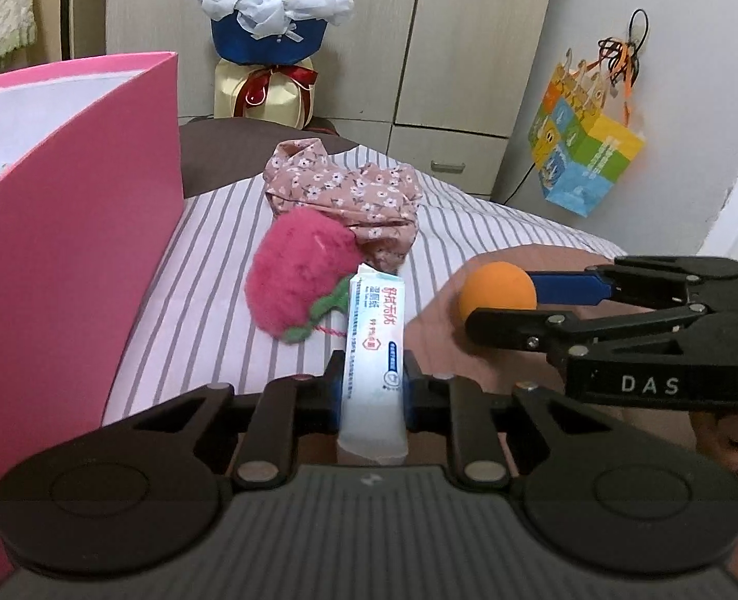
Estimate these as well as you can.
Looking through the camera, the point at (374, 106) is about 32.9 in away.
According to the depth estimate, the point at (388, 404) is 4.7 in from the camera.
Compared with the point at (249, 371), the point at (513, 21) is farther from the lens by 21.4 in.
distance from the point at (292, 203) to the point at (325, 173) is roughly 0.9 in
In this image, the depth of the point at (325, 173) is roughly 7.3 in.
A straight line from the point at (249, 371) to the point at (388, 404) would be 3.0 in long.
